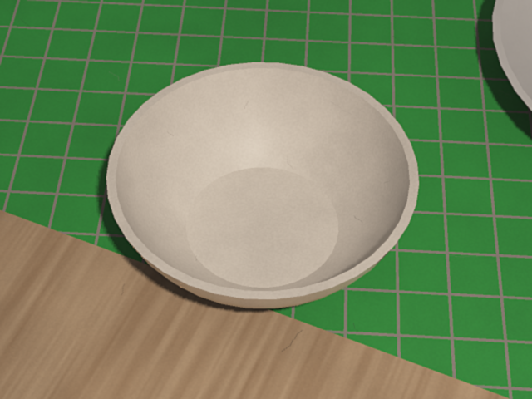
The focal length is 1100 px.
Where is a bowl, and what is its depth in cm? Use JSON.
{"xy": [263, 184], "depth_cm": 40.1}
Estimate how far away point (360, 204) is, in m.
0.388
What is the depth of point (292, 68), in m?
0.397
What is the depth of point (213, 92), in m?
0.399
